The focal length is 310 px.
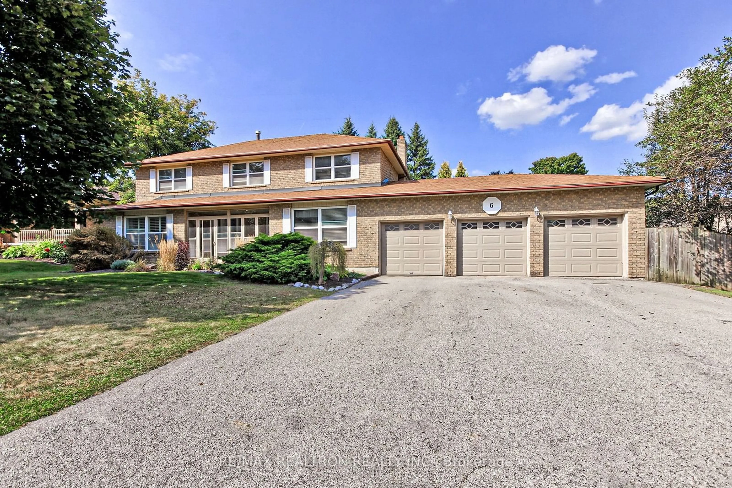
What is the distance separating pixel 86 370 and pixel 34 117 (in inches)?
216

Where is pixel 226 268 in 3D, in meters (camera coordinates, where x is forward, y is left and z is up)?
(9.79, 4.45, -0.77)

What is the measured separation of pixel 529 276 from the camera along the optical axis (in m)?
11.0

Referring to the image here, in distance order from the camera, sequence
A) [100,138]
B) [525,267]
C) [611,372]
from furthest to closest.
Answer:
[525,267] > [100,138] > [611,372]

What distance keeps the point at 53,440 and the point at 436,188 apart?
1168 cm

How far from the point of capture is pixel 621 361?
3.26m

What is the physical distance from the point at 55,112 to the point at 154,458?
758 centimetres

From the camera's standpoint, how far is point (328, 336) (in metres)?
4.21

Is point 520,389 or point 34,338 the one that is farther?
point 34,338

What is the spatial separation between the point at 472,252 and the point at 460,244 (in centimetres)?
53

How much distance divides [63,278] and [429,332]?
406 inches

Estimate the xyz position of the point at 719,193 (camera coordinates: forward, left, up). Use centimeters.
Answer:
(1005, -1155, 163)

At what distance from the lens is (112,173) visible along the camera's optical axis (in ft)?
24.3

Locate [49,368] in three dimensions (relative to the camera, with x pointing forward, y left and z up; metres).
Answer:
(3.05, 3.13, -1.23)

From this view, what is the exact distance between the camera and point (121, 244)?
12906 millimetres

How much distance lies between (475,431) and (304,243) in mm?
8494

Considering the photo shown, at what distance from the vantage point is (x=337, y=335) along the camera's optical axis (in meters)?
4.24

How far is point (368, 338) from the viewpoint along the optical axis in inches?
161

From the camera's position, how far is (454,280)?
1017 cm

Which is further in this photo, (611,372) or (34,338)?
(34,338)

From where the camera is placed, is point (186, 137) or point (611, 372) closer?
point (611, 372)

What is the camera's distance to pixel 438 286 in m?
8.79

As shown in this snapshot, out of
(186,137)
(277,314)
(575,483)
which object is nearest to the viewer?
(575,483)
